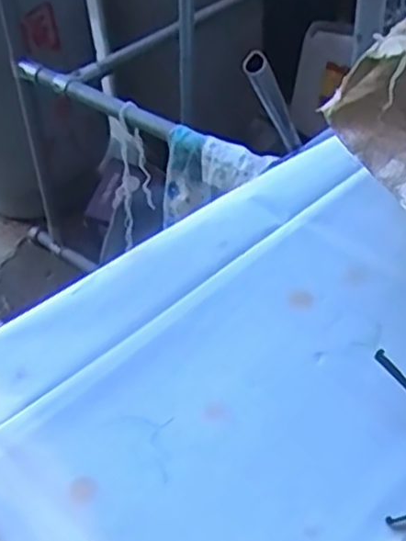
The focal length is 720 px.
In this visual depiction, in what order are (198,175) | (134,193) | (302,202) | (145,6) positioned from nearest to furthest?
(302,202), (198,175), (134,193), (145,6)

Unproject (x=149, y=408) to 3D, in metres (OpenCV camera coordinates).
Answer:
(-0.029, 0.073, 0.382)

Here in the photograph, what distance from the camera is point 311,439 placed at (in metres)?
0.370

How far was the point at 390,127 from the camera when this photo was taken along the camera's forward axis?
0.469 metres

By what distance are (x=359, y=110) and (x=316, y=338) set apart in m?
0.168

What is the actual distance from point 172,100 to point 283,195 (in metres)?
0.706

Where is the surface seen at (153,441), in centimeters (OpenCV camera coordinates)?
(-2.5, 8.7, 36.7)

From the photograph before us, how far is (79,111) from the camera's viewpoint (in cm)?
119.1

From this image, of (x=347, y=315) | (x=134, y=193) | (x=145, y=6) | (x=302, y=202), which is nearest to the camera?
(x=347, y=315)

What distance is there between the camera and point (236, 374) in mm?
398

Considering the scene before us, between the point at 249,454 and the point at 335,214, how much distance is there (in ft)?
0.629

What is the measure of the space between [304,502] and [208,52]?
1042 mm

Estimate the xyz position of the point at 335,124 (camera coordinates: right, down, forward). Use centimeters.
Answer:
(9.0, -9.8, 49.1)

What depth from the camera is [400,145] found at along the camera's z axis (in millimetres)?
466

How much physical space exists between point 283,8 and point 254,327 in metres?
1.043

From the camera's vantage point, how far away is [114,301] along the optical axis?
0.441 meters

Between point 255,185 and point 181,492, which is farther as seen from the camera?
point 255,185

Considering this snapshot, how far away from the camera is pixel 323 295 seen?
43.5cm

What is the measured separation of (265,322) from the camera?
0.423 metres

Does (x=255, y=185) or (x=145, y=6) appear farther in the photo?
(x=145, y=6)

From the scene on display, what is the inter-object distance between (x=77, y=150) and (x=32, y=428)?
0.933 m

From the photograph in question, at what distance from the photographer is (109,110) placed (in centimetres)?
105.8

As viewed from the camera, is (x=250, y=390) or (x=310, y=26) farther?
(x=310, y=26)
